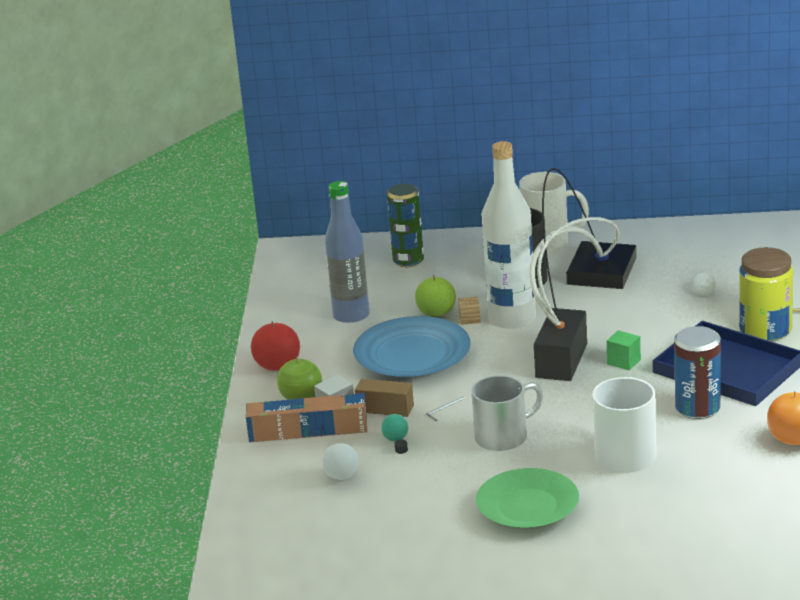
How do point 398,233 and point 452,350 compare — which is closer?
point 452,350

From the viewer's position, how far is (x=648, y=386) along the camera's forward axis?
3.00 m

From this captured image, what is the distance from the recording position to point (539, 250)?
3266 millimetres

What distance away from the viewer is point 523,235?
3297 millimetres

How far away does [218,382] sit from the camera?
15.762ft

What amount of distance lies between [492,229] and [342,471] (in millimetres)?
503

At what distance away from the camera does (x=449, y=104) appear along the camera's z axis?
3.65 meters

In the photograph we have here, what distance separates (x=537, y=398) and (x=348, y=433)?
0.926 feet

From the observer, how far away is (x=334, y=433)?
3136 mm

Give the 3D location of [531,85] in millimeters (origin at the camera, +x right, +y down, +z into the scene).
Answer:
(223, -364, 3629)

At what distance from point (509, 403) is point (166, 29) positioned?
300.3 centimetres

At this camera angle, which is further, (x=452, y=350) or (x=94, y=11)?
(x=94, y=11)

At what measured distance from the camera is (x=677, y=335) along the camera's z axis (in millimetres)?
3074

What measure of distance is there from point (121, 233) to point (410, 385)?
2.45m

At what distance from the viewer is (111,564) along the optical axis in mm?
4230

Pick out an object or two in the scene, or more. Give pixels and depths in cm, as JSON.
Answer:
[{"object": "cube", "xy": [469, 310], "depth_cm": 337.9}, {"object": "ball", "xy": [394, 427], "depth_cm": 308.7}]

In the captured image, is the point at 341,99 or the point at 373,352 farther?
the point at 341,99

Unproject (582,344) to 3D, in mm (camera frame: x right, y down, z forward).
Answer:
(280, 68, 3271)
